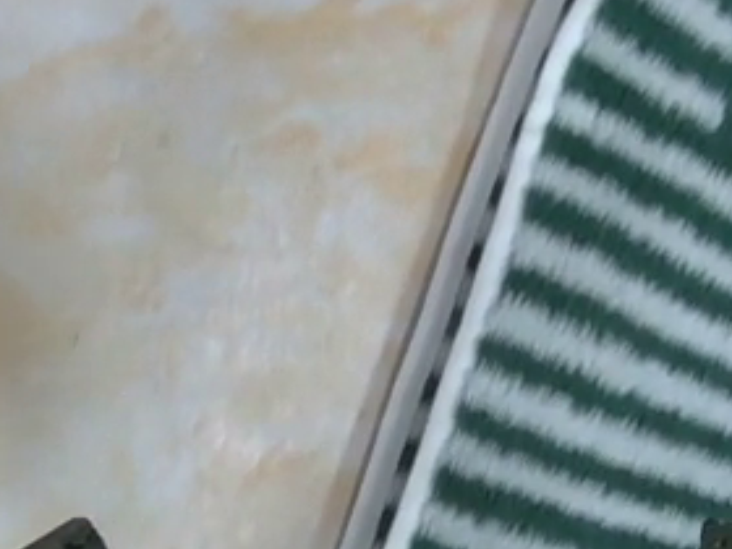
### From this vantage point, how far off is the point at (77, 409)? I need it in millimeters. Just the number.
221

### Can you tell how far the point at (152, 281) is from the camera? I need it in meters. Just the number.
0.227

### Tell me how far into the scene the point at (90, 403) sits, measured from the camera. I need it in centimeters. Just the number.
22.3

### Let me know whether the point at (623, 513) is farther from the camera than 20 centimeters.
yes

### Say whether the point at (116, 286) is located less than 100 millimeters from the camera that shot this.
no

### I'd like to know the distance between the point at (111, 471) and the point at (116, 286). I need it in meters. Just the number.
0.037

